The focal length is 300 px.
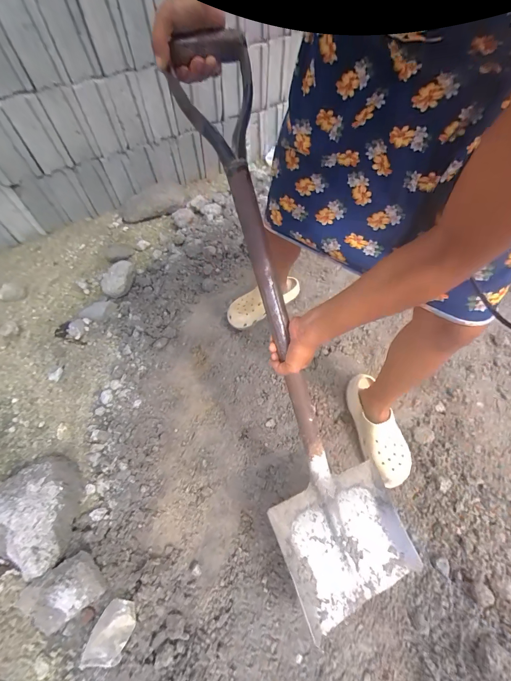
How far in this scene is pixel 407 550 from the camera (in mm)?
570

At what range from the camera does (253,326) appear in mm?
946

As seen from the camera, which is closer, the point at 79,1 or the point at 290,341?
the point at 290,341

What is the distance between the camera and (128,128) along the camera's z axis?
1.07 m

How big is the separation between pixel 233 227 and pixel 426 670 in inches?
48.42

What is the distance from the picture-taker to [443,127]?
0.36 meters

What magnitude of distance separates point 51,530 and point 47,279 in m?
0.82

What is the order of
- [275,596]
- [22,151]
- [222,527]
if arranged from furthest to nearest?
[22,151] → [222,527] → [275,596]

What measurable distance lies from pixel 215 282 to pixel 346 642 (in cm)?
97.3

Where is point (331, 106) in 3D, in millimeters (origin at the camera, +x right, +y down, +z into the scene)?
(103, -315, 402)

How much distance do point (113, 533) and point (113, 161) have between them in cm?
120.7

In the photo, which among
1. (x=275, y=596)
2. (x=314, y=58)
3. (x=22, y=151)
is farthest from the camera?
(x=22, y=151)

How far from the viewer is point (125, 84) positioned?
0.97 metres

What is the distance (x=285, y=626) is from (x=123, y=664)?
11.85 inches

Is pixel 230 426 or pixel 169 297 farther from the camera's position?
pixel 169 297

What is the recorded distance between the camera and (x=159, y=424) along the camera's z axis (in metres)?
0.79

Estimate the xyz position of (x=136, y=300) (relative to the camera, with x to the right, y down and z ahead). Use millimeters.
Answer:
(-388, -130, 975)

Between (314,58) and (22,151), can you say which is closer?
(314,58)

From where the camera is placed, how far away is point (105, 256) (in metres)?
1.10

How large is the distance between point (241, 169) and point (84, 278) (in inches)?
33.57

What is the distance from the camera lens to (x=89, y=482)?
27.91 inches

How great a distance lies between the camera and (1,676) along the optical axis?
545 mm

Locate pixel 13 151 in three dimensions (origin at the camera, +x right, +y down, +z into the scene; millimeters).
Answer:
(-762, -598, 941)
